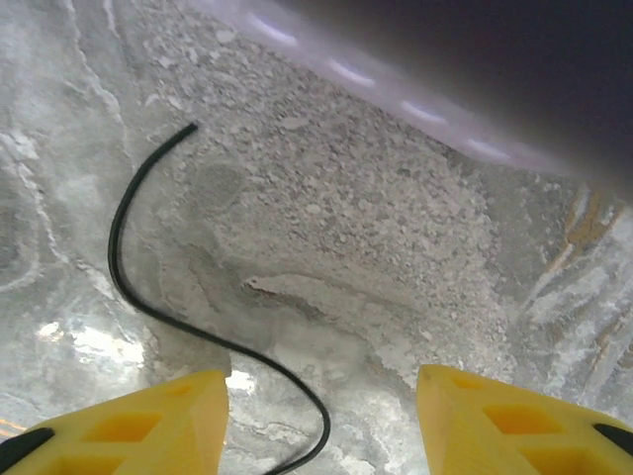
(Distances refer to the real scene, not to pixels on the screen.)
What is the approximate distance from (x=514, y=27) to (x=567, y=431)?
0.284 ft

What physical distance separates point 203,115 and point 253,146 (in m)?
0.013

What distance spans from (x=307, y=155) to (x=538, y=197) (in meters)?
0.063

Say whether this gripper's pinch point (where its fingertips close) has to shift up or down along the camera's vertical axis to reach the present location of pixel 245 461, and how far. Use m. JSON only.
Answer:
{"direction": "down", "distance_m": 0.028}

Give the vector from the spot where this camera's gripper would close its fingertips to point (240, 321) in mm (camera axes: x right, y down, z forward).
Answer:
(-21, -14, 5)

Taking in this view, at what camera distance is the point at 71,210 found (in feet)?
0.279

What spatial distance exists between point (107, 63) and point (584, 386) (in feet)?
0.520

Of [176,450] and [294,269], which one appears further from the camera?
[294,269]

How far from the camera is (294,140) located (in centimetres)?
8.9

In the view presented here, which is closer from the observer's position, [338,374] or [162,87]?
[162,87]

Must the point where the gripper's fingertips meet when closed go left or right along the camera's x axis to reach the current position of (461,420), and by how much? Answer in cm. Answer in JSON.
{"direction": "right", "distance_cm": 2.4}

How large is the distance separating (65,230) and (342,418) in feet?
0.283

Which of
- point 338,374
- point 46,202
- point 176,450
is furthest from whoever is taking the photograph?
point 338,374

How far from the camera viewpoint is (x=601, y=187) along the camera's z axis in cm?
10.5

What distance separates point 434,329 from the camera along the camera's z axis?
0.353ft

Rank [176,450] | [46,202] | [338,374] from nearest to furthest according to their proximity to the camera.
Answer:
[176,450] → [46,202] → [338,374]

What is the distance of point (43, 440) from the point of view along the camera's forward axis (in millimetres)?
62

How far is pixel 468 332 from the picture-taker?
4.31 inches

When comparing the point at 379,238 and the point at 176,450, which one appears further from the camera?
the point at 379,238

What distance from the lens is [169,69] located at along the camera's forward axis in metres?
0.081

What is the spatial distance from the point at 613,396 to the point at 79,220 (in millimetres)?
164

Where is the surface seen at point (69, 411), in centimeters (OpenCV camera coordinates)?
(-6.3, 4.4, 9.7)

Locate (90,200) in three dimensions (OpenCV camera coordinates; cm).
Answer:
(-5.1, -0.8, 8.5)

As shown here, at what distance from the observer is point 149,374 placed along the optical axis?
98 mm

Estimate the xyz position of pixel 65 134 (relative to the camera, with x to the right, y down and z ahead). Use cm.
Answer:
(-5.4, -2.2, 8.1)

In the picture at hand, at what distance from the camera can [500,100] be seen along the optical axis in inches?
3.72

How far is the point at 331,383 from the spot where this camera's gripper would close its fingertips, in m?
0.014
